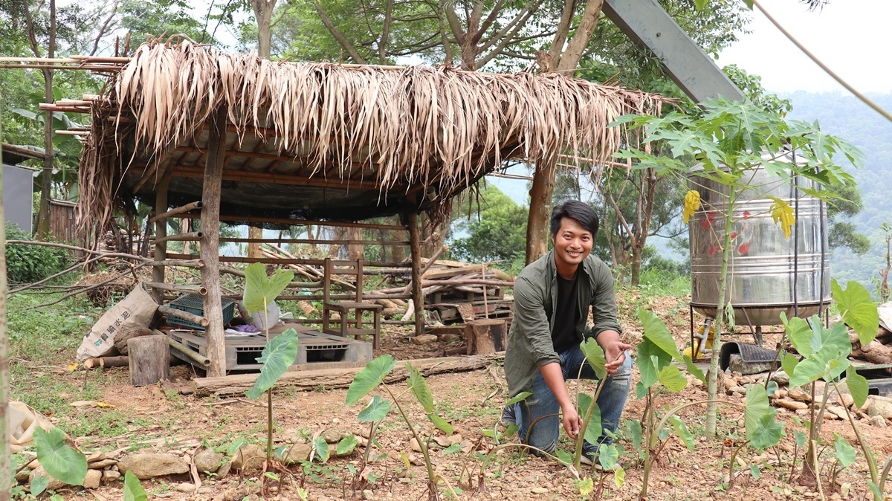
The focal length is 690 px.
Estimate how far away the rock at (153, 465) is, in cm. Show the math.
Opposite edges: (117, 466), (188, 466)
Physical size ≈ 30.4 cm
Size in pixels = 188 − 117 = 71 px
Depth = focal length × physical size / size in pixels = 690 × 30.4 / 71 = 295.4 cm
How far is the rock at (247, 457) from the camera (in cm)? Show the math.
Opposite edges: (231, 458), (267, 458)
Physical size ≈ 15.6 cm
Size in pixels = 267 − 231 = 36 px
Depth = focal length × physical size / size in pixels = 690 × 15.6 / 36 = 299.0 cm
